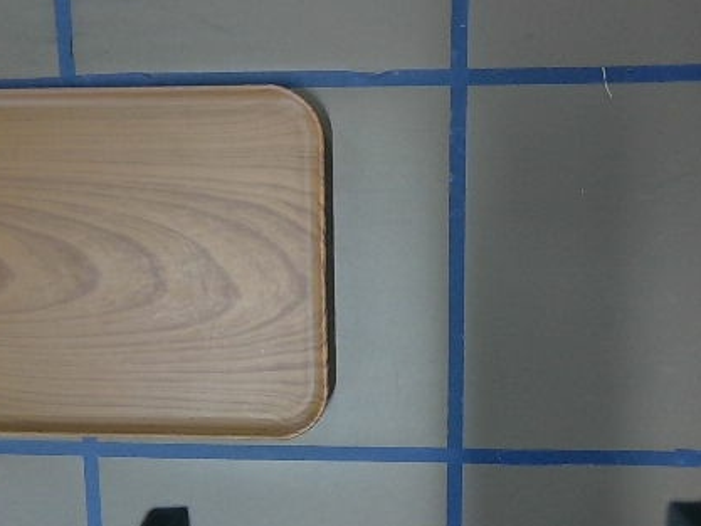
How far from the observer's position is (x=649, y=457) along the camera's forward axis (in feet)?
1.621

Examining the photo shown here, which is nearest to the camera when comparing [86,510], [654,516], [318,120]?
[318,120]

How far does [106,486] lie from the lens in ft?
1.738

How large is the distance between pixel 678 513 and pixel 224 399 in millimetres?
397

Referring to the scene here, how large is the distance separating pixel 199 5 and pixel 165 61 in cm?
4.0

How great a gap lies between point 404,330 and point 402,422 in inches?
2.41

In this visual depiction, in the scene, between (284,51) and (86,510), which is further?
(86,510)

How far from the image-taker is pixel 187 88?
0.479 metres

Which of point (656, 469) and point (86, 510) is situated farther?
point (86, 510)

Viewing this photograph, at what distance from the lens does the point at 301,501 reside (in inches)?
20.45

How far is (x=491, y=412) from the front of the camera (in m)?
0.498

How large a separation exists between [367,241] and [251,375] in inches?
4.56

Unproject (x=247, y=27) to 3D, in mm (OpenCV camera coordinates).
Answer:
(-62, -143, 471)

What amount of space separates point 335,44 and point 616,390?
10.91 inches

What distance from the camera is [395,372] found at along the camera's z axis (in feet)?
1.638

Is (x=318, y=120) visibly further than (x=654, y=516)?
No

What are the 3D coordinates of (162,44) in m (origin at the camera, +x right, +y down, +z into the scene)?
(-0.116, -0.135, 0.477)

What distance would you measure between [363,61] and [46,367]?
0.287 metres

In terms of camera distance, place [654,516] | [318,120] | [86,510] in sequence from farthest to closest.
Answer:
[86,510], [654,516], [318,120]

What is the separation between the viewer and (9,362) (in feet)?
1.702

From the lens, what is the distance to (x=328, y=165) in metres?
0.480

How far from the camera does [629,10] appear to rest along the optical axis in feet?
1.476

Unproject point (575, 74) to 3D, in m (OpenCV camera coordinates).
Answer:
(0.134, -0.112, 0.459)
